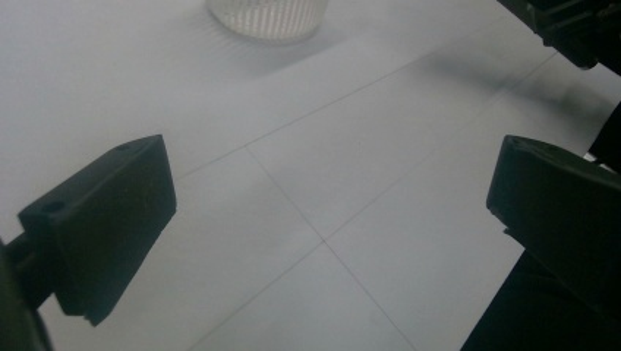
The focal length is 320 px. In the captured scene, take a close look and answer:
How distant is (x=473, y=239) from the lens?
0.831 feet

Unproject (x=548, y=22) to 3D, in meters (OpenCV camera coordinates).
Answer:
(0.255, -0.164, 0.337)

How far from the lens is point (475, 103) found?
35.2cm

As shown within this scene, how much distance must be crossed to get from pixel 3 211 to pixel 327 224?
0.621 feet

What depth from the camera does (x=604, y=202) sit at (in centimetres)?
6.0

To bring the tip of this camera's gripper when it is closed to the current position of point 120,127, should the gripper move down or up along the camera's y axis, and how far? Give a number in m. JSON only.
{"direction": "up", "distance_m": 0.029}

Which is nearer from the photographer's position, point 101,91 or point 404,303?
point 404,303

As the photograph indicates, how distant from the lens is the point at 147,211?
0.248 ft

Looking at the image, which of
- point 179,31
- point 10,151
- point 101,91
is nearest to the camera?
point 10,151

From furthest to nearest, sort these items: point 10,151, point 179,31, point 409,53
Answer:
point 409,53 → point 179,31 → point 10,151

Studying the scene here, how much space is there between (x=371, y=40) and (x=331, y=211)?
0.753 feet

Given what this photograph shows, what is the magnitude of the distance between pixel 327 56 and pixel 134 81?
0.594 ft

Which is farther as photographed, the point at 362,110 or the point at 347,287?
the point at 362,110

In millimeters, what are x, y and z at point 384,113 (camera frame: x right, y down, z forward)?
(70, -60, 303)

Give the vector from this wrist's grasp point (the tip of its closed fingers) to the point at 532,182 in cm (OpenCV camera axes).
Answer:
(4.8, 0.6, -3.3)

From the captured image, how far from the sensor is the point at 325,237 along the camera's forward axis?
220mm

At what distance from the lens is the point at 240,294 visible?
186mm

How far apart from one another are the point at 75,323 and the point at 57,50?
204 millimetres

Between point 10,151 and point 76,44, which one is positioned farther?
point 76,44

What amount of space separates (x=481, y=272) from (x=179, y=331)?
21.1 cm

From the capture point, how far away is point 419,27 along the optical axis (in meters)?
0.407

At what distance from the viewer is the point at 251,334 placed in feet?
0.579

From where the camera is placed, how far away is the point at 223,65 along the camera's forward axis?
28.0cm

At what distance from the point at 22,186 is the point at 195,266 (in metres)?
0.111

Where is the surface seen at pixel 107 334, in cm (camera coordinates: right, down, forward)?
(-10.3, 8.0, 15.9)

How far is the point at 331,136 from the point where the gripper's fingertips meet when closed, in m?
0.166

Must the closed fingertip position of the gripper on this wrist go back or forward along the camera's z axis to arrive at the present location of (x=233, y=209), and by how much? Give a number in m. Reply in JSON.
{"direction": "forward", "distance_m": 0.105}
